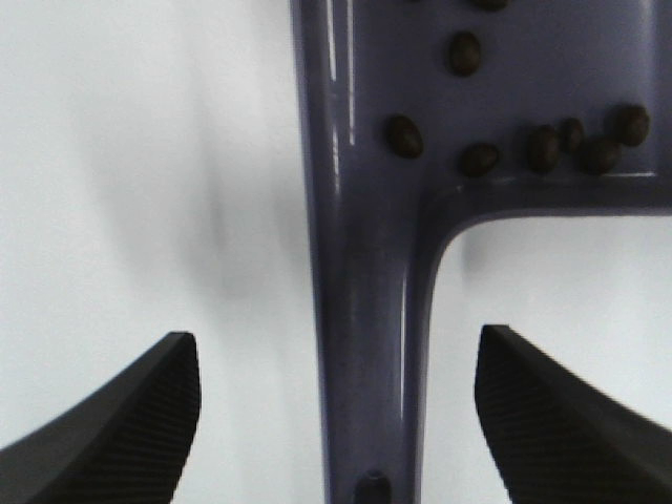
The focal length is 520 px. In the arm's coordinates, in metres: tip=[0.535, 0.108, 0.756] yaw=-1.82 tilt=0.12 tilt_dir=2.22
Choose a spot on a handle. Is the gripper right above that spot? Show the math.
Handle: pixel (362, 348)
Where the gripper would land: (339, 301)
Gap right in the image ≈ 0.007 m
Gap up in the image ≈ -0.015 m
Image right, in the arm's axes = (cos(yaw), sin(yaw)) = (cos(-1.82), sin(-1.82)) = (-0.247, -0.969)
Image up, in the arm's axes = (-sin(yaw), cos(yaw)) = (0.969, -0.247)
Move = gap right × image right + gap up × image up = 0.007 × (-0.247, -0.969) + (-0.015) × (0.969, -0.247) = (-0.016, -0.003) m
Target = tip + move = (0.535, 0.108) + (-0.016, -0.003) = (0.519, 0.105) m
Length of the move = √((-0.016)² + (-0.003)²) = 0.016 m
Lined up (within 0.02 m)? 0.016 < 0.02, so yes
